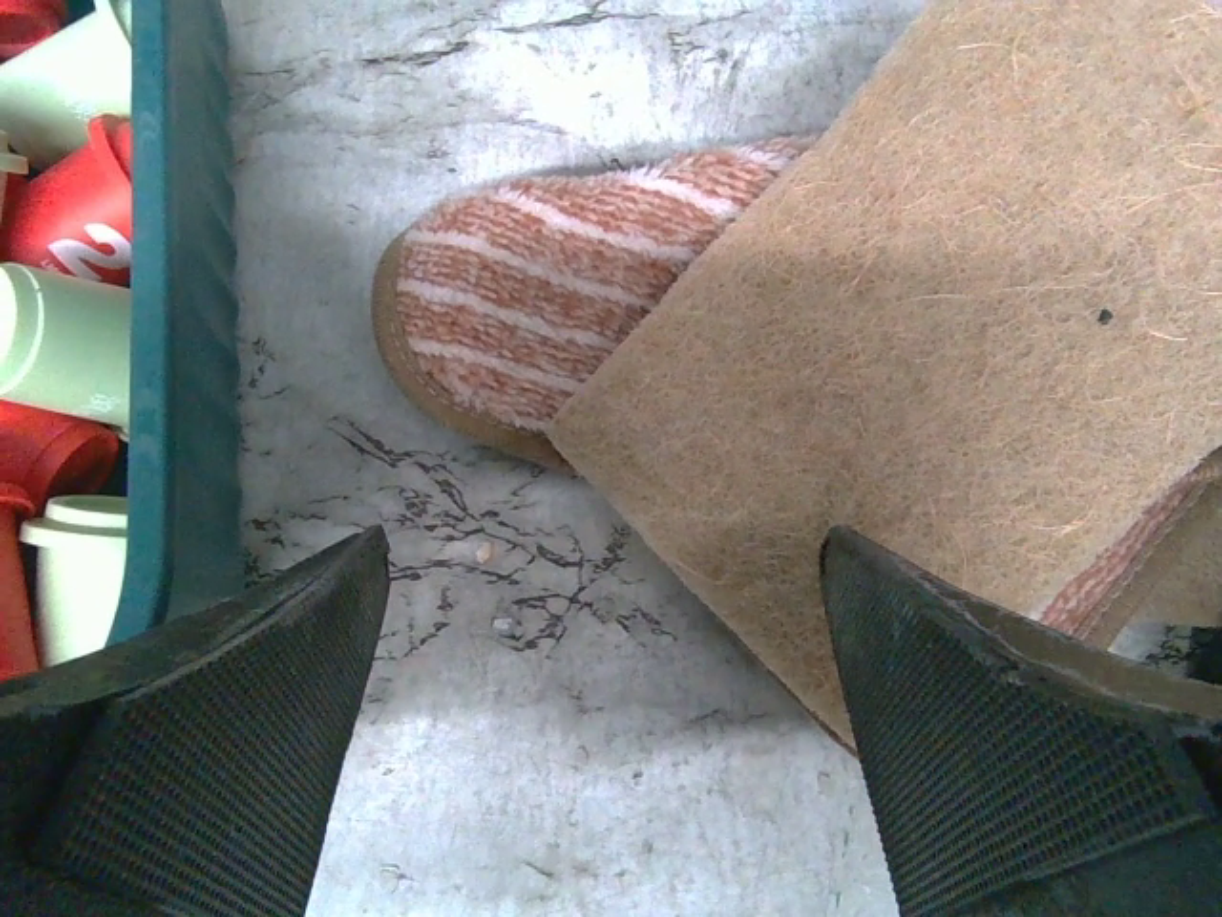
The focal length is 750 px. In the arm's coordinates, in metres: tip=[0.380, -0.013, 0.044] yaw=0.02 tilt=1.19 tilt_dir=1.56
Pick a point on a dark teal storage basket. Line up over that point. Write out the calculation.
Dark teal storage basket: pixel (184, 497)
Going straight down, the gripper lands at: (584, 579)
Error right in the picture: about -0.067 m
Error up in the picture: about 0.003 m
Picture right, in the arm's axes = (cos(yaw), sin(yaw)) = (cos(0.02), sin(0.02)) = (1.000, 0.020)
Picture up, in the arm's axes = (-sin(yaw), cos(yaw)) = (-0.020, 1.000)
Move = error right * picture right + error up * picture up = -0.067 * (1.000, 0.020) + 0.003 * (-0.020, 1.000) = (-0.067, 0.002) m
Target = tip + move = (0.380, -0.013) + (-0.067, 0.002) = (0.313, -0.011) m
Length of the move = sqrt((-0.067)^2 + 0.002^2) = 0.067 m
Already lined up (within 0.02 m)? 0.067 >= 0.02, so no
